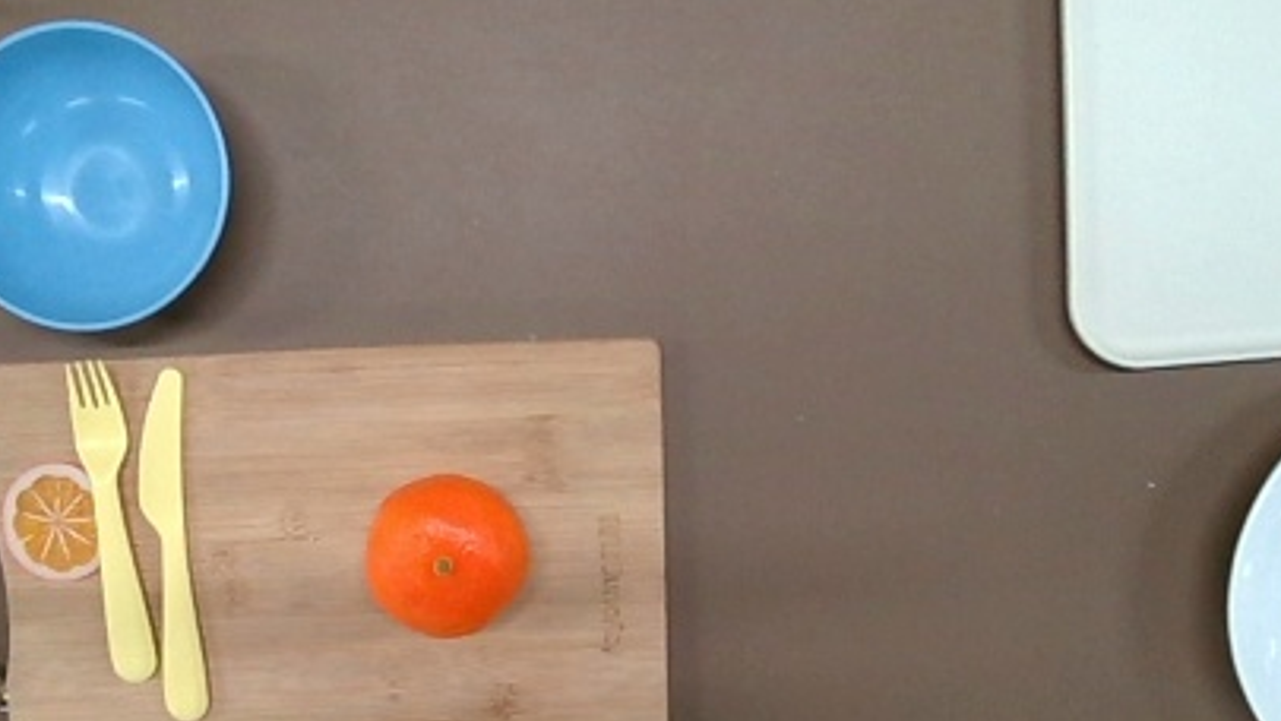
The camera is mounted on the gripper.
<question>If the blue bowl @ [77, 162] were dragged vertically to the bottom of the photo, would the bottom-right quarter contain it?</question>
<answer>No</answer>
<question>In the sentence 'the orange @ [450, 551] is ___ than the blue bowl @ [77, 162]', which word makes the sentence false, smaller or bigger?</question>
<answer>Bigger</answer>
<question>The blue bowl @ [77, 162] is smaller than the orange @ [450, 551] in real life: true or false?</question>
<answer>False</answer>
